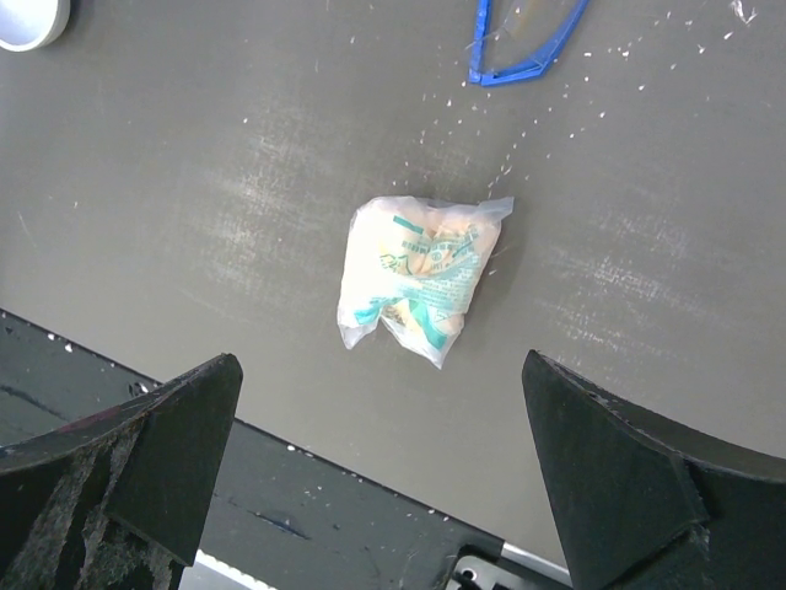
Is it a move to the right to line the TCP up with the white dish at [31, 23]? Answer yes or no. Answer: no
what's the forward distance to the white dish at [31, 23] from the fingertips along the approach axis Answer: about 9.1 inches
